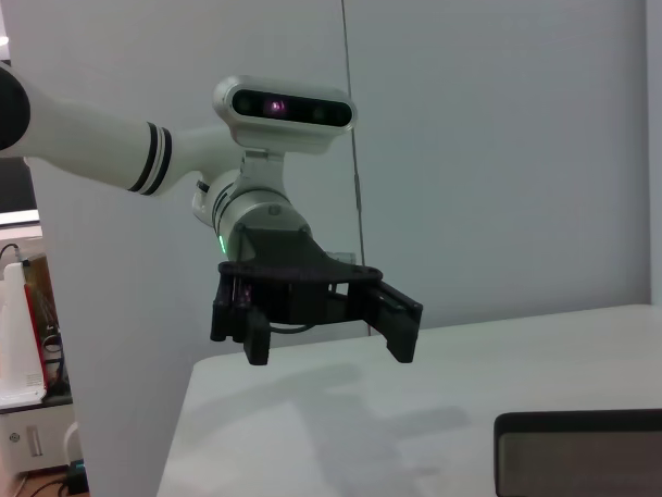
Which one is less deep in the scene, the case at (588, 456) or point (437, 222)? the case at (588, 456)
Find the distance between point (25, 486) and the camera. around 2142mm
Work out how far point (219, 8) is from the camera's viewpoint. around 768mm
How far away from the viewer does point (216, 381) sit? around 719mm
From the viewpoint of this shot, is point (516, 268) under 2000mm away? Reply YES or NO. YES
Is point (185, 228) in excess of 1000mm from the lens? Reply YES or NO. NO
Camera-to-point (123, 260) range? around 814mm
